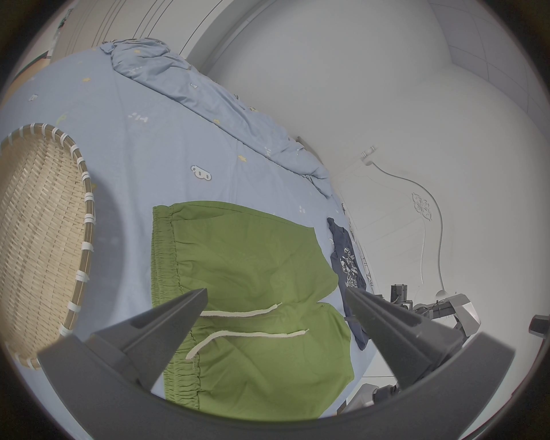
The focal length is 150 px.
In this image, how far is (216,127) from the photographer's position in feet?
1.453

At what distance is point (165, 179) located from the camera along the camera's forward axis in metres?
0.234

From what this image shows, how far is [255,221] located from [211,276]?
0.177 meters

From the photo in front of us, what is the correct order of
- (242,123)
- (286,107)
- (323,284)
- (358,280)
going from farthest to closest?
(286,107), (358,280), (242,123), (323,284)

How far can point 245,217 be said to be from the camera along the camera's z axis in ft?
1.093

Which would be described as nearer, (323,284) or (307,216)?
(323,284)

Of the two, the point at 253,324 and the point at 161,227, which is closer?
the point at 161,227

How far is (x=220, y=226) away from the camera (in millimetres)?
270

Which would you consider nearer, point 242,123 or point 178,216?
point 178,216

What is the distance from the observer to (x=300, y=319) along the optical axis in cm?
27.8

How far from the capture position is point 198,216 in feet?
0.797

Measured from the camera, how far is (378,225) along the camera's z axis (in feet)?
3.098

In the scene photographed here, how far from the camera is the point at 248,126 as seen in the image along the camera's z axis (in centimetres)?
54.3

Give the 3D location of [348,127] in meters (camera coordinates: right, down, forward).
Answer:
(0.850, -1.073, 1.455)

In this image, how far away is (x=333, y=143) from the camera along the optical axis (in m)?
1.585

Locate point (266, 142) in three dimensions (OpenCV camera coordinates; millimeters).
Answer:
(-38, -330, 593)

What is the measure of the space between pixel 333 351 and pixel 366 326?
0.403 metres

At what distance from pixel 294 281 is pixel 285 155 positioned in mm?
560

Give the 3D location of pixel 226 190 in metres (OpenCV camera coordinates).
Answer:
(-0.117, -0.071, 0.342)

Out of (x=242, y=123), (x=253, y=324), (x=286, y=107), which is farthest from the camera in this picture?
(x=286, y=107)

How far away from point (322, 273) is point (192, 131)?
0.574m

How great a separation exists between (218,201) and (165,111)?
33.1 cm

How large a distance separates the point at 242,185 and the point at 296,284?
29.1 centimetres
